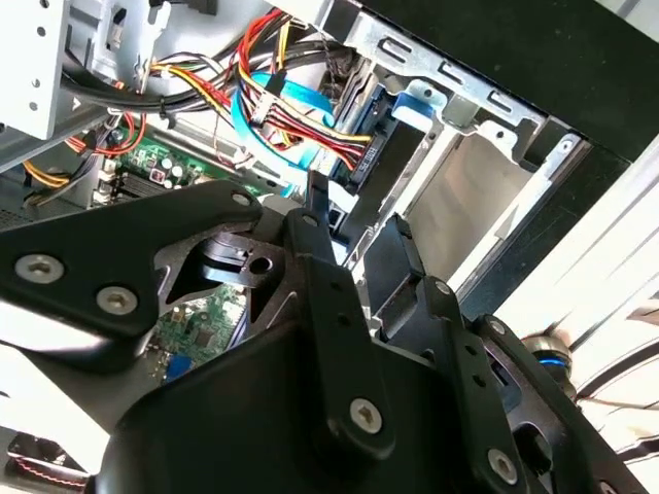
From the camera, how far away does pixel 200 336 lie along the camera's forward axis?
1.402ft

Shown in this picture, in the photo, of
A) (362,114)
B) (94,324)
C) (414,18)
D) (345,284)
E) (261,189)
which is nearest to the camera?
(94,324)

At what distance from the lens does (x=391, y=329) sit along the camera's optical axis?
0.406 ft

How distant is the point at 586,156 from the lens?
15.8 cm

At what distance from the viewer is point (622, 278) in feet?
1.297

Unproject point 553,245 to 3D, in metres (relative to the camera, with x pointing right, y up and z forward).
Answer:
(0.099, 0.000, 0.178)

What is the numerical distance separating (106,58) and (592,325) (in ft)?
1.626

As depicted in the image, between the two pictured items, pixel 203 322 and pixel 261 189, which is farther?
pixel 203 322

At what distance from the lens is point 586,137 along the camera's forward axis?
15.5 centimetres

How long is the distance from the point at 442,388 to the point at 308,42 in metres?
0.211

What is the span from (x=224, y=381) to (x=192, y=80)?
22.6cm

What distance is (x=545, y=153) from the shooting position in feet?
0.536

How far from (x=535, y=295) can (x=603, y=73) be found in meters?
0.312

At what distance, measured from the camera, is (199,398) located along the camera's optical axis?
6.2 centimetres

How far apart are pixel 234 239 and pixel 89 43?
0.276m

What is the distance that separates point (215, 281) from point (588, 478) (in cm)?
9.3

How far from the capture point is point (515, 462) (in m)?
0.070

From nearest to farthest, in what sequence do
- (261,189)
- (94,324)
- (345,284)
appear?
(94,324) → (345,284) → (261,189)

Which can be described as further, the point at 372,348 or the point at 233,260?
the point at 233,260

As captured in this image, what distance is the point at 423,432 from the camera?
0.245ft

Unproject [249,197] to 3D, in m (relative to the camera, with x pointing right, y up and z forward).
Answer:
(-0.022, 0.013, 0.112)

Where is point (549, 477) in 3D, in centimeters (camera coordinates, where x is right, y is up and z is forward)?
(4.8, -5.0, 8.7)

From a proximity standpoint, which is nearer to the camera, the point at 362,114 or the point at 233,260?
the point at 233,260
